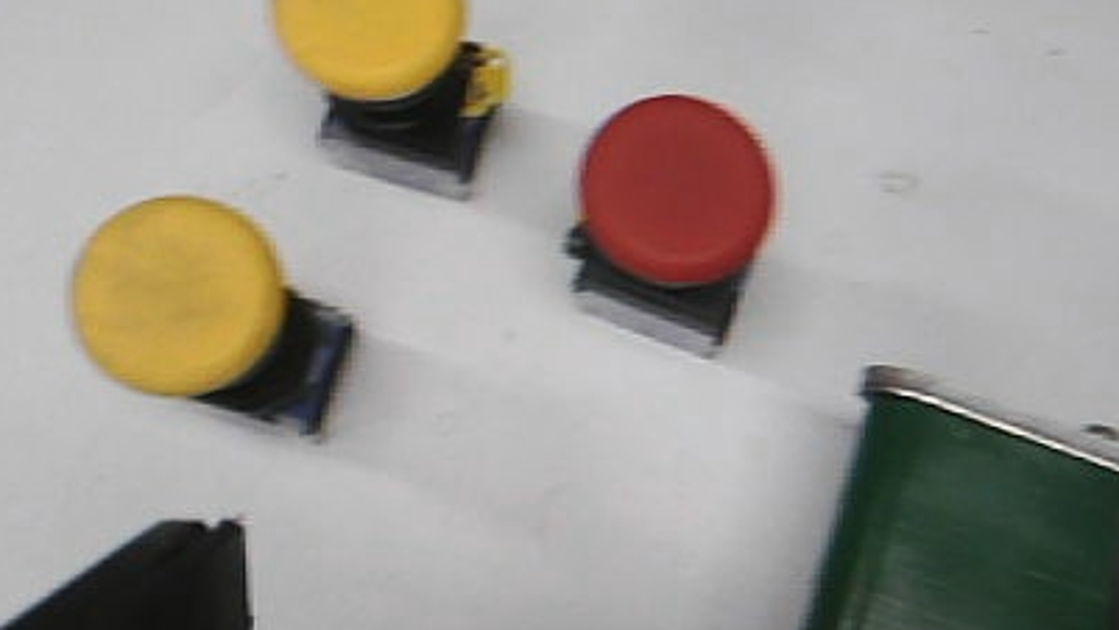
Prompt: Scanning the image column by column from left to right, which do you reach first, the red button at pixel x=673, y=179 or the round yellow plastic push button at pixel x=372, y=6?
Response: the round yellow plastic push button

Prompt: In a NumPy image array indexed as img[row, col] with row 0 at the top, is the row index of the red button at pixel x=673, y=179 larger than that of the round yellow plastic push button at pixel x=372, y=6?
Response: yes

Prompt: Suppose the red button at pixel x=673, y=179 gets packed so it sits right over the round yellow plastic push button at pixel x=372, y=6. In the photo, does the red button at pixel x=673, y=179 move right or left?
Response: left

